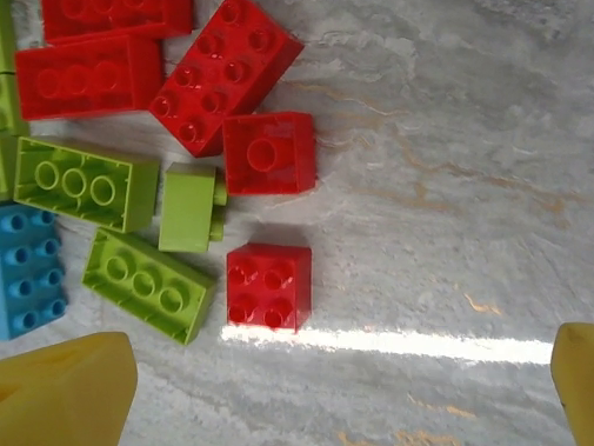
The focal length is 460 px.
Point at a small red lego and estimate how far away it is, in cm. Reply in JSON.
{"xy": [268, 286], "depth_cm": 18.5}
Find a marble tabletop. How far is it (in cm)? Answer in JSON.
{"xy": [489, 127], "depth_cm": 17.8}
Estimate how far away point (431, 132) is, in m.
0.184
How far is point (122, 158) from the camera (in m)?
0.204
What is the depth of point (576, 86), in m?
0.168
